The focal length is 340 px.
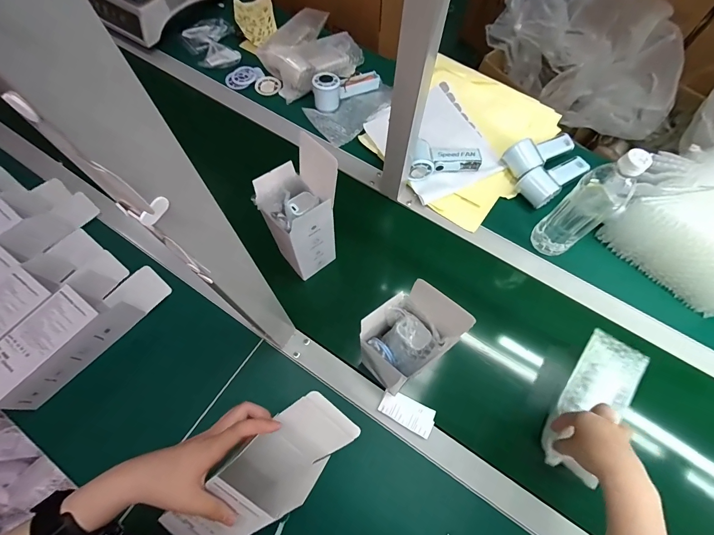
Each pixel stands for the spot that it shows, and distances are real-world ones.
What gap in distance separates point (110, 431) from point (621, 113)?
1.581m

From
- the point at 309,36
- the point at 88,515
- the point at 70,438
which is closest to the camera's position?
the point at 88,515

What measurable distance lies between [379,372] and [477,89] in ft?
1.987

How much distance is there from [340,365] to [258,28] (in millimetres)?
818

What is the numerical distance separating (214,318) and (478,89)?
0.694 metres

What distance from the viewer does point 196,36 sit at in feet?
2.626

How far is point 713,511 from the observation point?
137.8 centimetres

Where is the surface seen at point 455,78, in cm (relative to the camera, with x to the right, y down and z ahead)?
(20.8, -39.8, 71.5)

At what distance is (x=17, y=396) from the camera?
0.457 meters

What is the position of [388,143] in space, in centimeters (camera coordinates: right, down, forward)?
(5.1, -19.8, 54.5)

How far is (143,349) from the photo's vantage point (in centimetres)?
54.8

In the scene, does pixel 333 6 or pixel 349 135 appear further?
pixel 333 6

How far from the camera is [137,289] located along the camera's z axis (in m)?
0.569

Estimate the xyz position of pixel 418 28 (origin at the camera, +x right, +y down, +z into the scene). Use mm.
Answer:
(66, -259, 368)

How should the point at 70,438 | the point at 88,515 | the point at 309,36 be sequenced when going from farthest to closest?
the point at 309,36 → the point at 70,438 → the point at 88,515

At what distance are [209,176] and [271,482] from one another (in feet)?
1.396

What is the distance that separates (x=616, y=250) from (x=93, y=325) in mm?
855

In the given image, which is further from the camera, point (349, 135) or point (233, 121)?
point (349, 135)

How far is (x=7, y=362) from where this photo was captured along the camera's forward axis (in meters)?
0.462

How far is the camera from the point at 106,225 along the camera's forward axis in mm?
613

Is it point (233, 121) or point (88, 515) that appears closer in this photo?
point (88, 515)

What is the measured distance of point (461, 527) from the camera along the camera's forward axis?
1.483 ft

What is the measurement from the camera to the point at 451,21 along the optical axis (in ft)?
6.446
